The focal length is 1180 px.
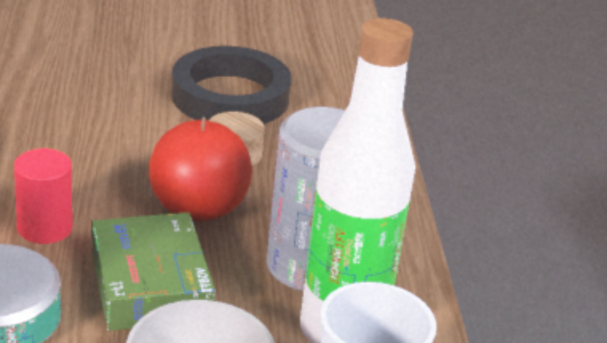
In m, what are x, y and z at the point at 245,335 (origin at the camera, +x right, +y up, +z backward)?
(-0.039, -0.109, -0.783)

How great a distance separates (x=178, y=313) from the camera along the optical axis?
78.6 cm

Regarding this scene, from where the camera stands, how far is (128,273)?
80.6 cm

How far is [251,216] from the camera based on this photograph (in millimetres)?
925

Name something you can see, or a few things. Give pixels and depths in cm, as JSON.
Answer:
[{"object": "cylinder", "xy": [43, 195], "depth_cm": 84.4}]

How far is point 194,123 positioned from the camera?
0.894 m

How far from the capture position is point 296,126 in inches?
31.83

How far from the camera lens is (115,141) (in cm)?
99.5

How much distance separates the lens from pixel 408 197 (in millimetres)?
752

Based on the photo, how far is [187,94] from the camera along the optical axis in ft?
3.375

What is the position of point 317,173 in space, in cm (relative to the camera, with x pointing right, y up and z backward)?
(0.9, -0.1, -79.2)
